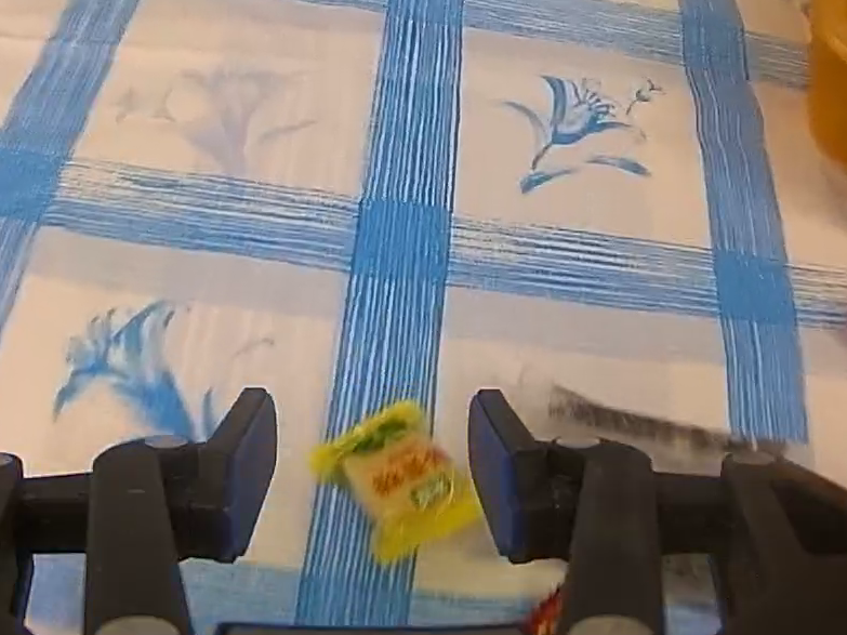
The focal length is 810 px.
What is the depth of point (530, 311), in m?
0.230
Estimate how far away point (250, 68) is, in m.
0.271
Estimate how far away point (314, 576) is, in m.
0.182
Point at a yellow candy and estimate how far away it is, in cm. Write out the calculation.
Position in the image: (397, 479)
Endpoints: (360, 509), (444, 452)
Apparent size = √((444 - 360)² + (509 - 452)²) = 102 px
Real size ≈ 2.4 cm
Distance from the camera = focal length × real size / apparent size = 810 × 2.4 / 102 = 19.1 cm
